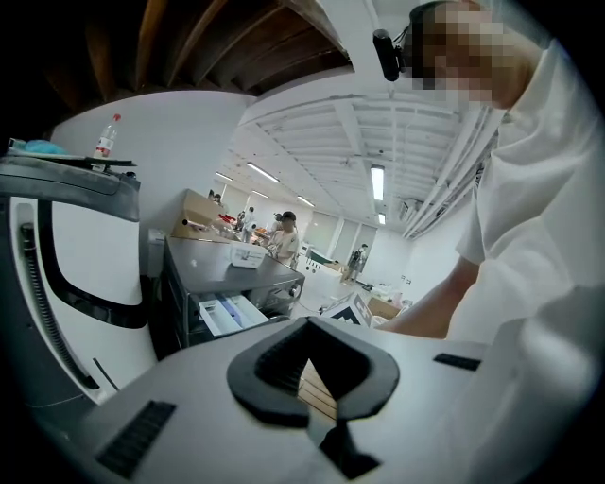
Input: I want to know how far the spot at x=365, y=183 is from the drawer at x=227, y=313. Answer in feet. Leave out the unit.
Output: 9.9
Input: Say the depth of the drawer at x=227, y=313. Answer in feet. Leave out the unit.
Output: 1.2
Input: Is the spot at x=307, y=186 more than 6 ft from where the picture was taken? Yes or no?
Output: Yes
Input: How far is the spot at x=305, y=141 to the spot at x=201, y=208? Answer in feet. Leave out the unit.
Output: 6.7
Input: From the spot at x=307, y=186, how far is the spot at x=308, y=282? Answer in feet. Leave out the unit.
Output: 9.4
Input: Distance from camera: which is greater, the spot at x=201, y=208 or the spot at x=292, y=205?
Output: spot at x=292, y=205
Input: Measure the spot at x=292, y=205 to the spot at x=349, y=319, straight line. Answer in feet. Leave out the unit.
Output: 16.3
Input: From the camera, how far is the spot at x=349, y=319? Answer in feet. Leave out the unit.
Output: 0.7
